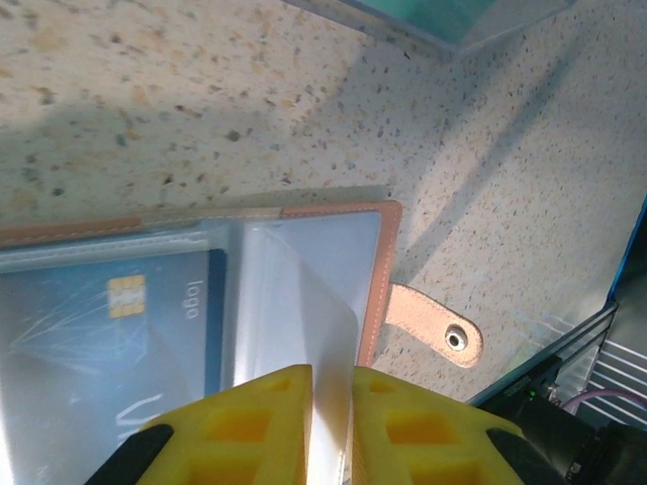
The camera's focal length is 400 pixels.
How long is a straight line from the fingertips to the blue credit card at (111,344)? Around 5.7 centimeters to the blue credit card at (111,344).
